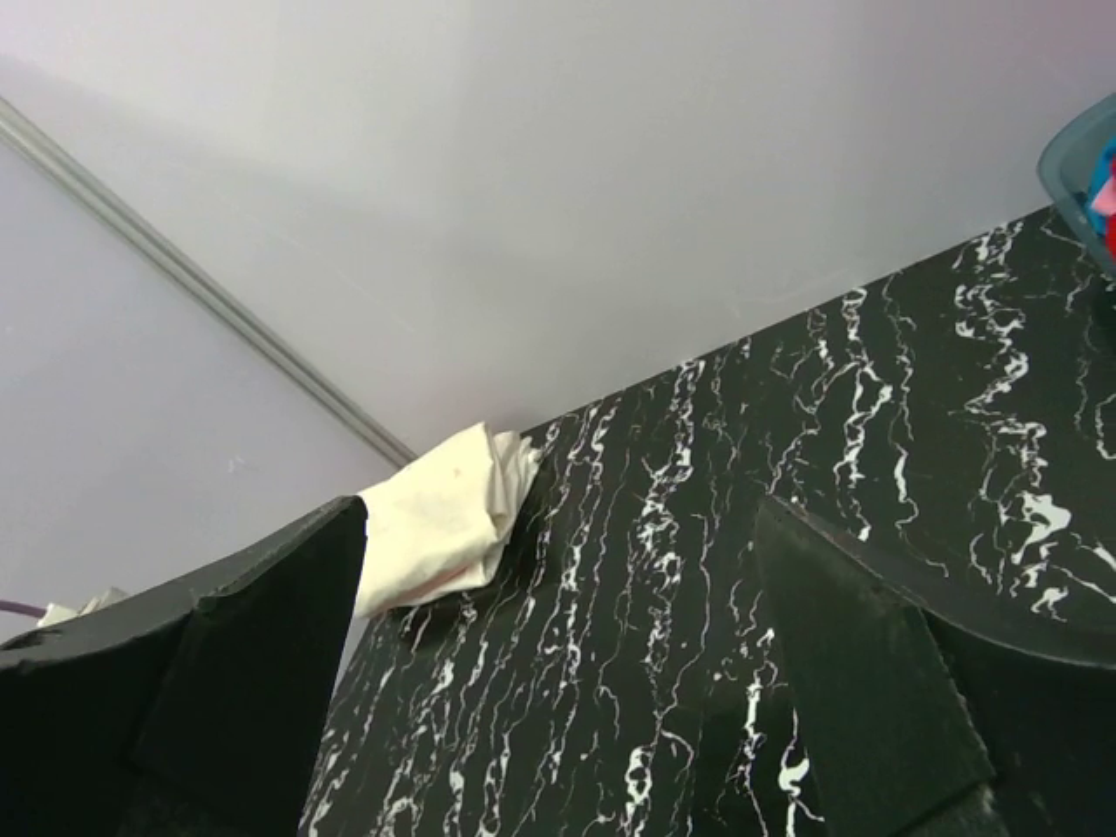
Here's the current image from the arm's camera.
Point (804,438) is 0.000 metres above the work surface.
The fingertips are 0.366 metres off the work surface.
